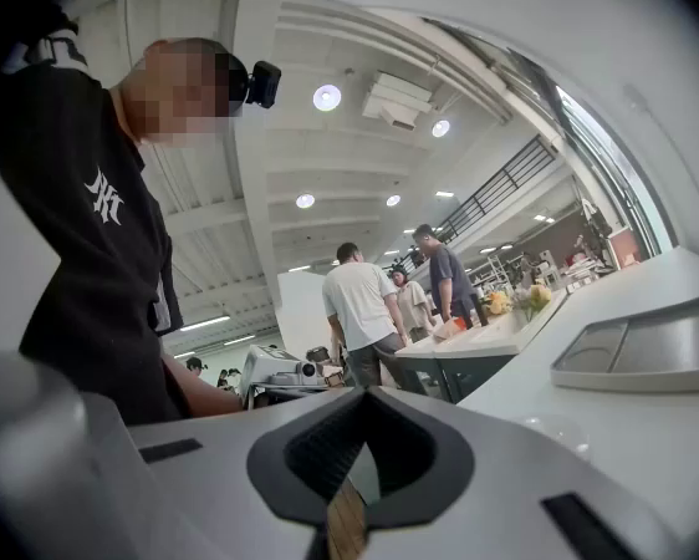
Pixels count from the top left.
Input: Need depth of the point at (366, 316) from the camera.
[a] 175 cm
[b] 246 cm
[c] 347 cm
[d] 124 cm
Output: d
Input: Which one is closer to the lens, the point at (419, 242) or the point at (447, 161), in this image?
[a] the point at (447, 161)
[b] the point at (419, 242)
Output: b
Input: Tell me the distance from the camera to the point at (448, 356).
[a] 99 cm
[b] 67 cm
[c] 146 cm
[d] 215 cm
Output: b
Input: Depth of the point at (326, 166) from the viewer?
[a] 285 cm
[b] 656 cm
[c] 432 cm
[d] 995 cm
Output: c
